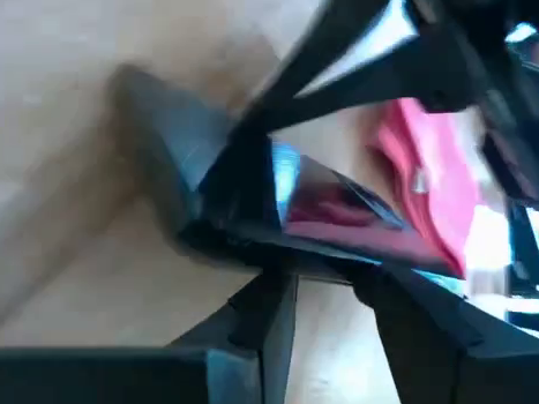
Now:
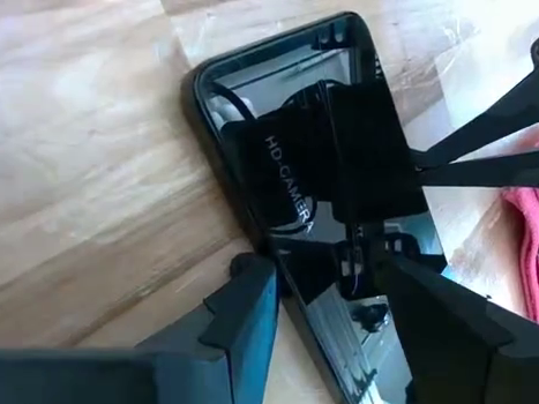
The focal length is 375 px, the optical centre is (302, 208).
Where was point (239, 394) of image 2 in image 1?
on the gripper
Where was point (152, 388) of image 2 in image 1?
on the gripper
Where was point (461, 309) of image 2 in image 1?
on the gripper
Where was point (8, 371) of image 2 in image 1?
on the gripper
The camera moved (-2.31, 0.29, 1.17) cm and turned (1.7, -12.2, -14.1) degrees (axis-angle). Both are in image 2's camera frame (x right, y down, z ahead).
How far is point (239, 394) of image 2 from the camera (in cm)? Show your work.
Same point in image 1: it moves with the camera, so can't triangulate
Depth by eye: about 6.2 cm
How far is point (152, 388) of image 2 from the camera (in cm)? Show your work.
Same point in image 1: it moves with the camera, so can't triangulate
Depth by eye: about 3.5 cm
